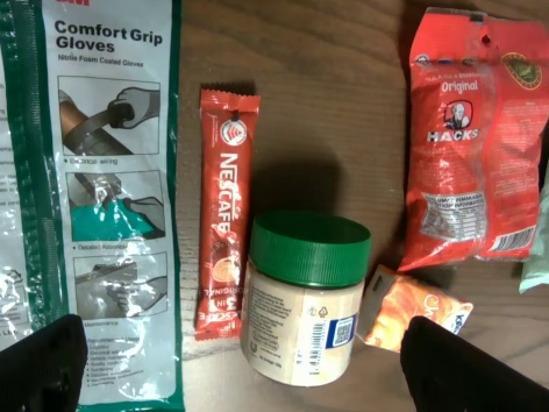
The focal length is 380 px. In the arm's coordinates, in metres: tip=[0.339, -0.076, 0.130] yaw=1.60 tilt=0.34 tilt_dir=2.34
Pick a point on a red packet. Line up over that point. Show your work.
Red packet: at (229, 111)
Spot straight below the gripper: (181, 207)
Error right in the image ≈ 0.027 m
Error up in the image ≈ 0.056 m
Image right, in the arm's axes = (cos(yaw), sin(yaw)) = (cos(1.60), sin(1.60)) = (-0.029, 1.000)
Image up, in the arm's axes = (-sin(yaw), cos(yaw)) = (-1.000, -0.029)
Move = error right × image right + error up × image up = 0.027 × (-0.029, 1.000) + 0.056 × (-1.000, -0.029) = (-0.057, 0.025) m
New position = tip + move = (0.339, -0.076) + (-0.057, 0.025) = (0.282, -0.051) m
Distance to move = √((-0.057)² + 0.025²) = 0.062 m
Lined up before the move (within 0.02 m)? 0.062 ≥ 0.02, so no
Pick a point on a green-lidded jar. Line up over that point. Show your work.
Green-lidded jar: at (309, 253)
Spot straight below the gripper: (181, 207)
Error right in the image ≈ 0.056 m
Error up in the image ≈ -0.010 m
Image right, in the arm's axes = (cos(yaw), sin(yaw)) = (cos(1.60), sin(1.60)) = (-0.029, 1.000)
Image up, in the arm's axes = (-sin(yaw), cos(yaw)) = (-1.000, -0.029)
Move = error right × image right + error up × image up = 0.056 × (-0.029, 1.000) + (-0.010) × (-1.000, -0.029) = (0.008, 0.056) m
New position = tip + move = (0.339, -0.076) + (0.008, 0.056) = (0.347, -0.020) m
Distance to move = √(0.008² + 0.056²) = 0.057 m
Lined up before the move (within 0.02 m)? 0.057 ≥ 0.02, so no
